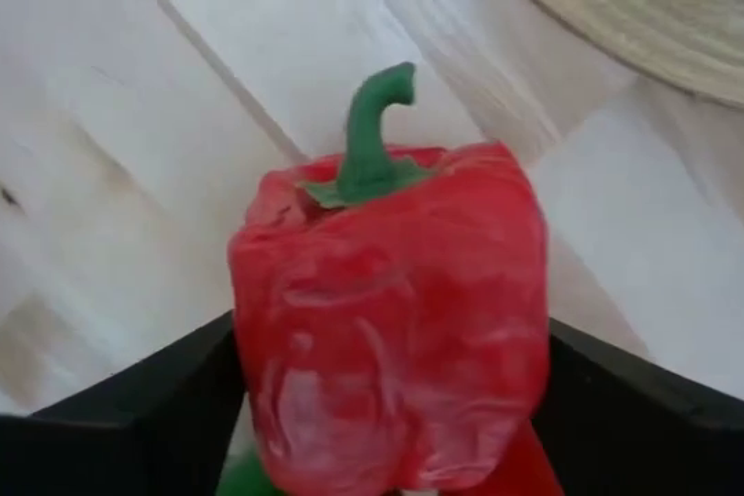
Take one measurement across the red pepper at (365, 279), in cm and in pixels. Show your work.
Real size: about 5.7 cm
Opposite edges: (232, 279), (546, 279)
Size in the image = 546 - 232 = 314 px
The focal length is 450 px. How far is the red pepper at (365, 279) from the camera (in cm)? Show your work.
Distance = focal length * real size / size in the image = 450 * 5.7 / 314 = 8.2 cm
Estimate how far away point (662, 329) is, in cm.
15.2
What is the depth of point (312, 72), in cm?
13.1
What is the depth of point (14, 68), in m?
0.131
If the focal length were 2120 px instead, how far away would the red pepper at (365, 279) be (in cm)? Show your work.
Distance = focal length * real size / size in the image = 2120 * 5.7 / 314 = 38.5 cm
